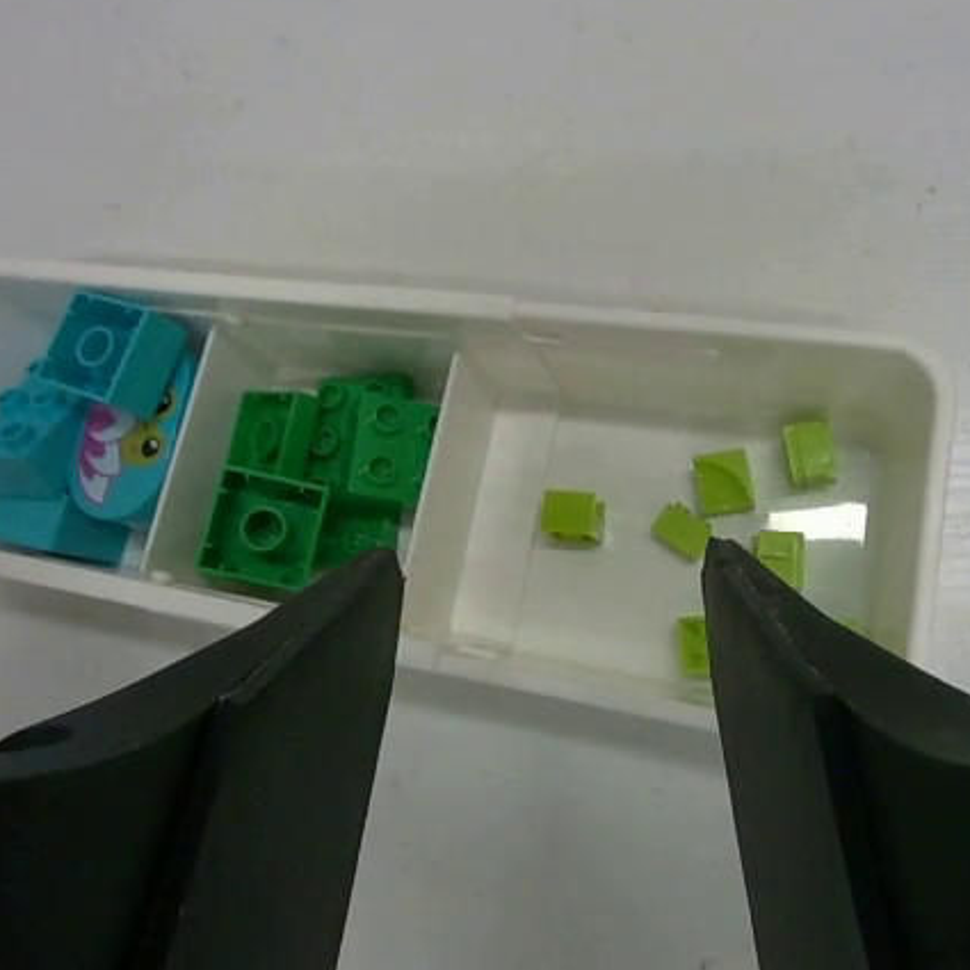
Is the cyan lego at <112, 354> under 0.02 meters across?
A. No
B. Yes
A

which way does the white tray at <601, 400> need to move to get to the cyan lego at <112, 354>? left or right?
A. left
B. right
A

